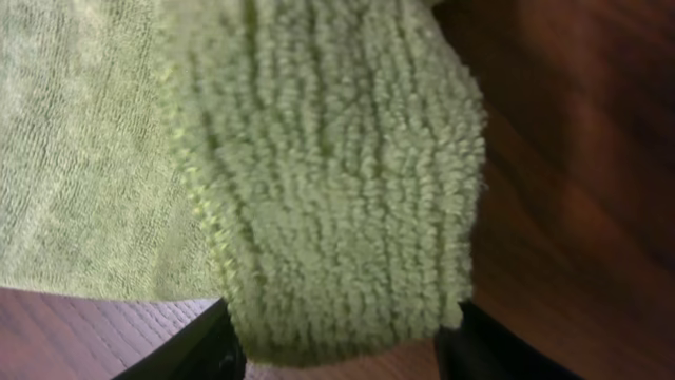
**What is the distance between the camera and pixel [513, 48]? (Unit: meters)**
0.129 m, roughly.

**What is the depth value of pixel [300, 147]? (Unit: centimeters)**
7.0 cm.

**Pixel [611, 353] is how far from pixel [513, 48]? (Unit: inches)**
It's about 4.7 in.

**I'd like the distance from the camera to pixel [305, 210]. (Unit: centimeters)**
About 7.3 cm from the camera.

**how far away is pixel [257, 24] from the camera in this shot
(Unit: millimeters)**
Roughly 67 mm from the viewpoint.

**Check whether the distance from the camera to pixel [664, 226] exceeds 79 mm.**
yes

